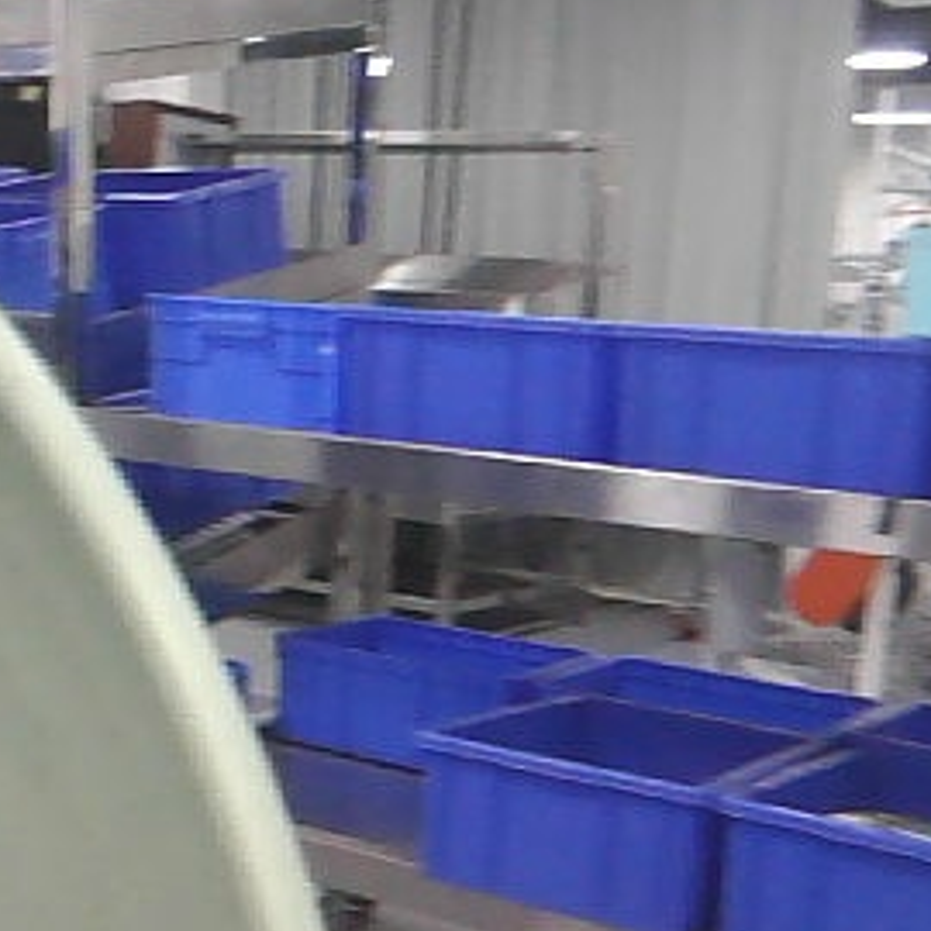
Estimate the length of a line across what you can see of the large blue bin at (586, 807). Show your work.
Physical size ≈ 35.0 cm
Opposite edges: (429, 776), (719, 834)
Apparent size = √((719 - 429)² + (834 - 776)²) = 296 px
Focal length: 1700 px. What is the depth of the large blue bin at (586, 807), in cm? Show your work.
Depth = focal length · physical size / apparent size = 1700 · 35.0 / 296 = 201.0 cm
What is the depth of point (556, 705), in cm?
226.0
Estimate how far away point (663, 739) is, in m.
2.29
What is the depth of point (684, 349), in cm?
190.7
